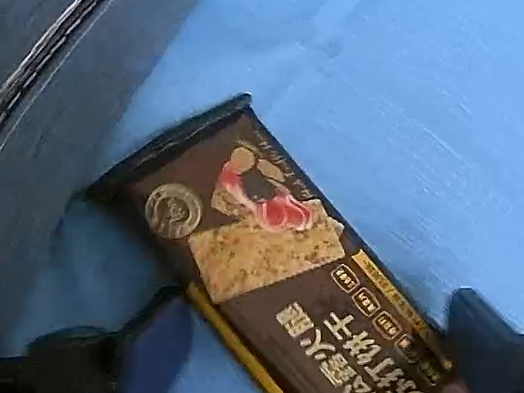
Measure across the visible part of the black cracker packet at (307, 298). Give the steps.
Real size ≈ 4.0 cm
Opposite edges: (237, 361), (367, 247)
Size in pixels = √((367 - 237)² + (361 - 247)²) = 173 px
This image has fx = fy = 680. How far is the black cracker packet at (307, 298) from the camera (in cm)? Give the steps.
Depth = focal length × real size / size in pixels = 680 × 4.0 / 173 = 15.7 cm
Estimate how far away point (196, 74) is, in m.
0.200
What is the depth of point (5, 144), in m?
0.133
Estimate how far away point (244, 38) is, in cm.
20.9
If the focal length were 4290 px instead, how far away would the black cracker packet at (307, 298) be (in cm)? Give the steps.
Depth = focal length × real size / size in pixels = 4290 × 4.0 / 173 = 99.2 cm
